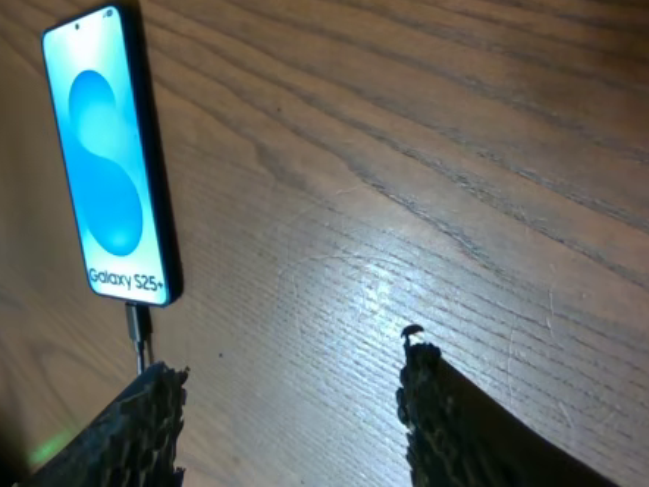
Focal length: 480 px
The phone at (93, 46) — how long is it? 0.154 meters.
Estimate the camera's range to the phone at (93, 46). 0.242 meters.
